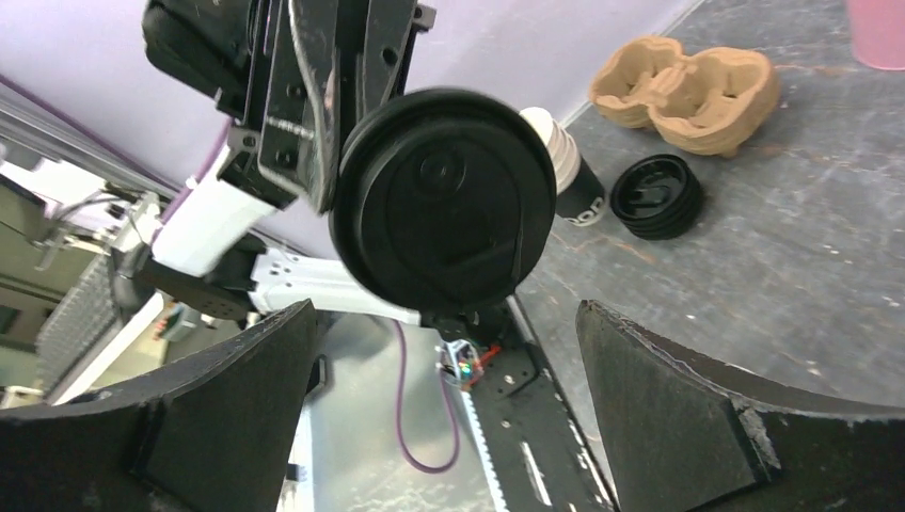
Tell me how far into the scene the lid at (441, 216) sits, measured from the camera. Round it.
16 centimetres
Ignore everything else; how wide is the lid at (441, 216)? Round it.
8 centimetres
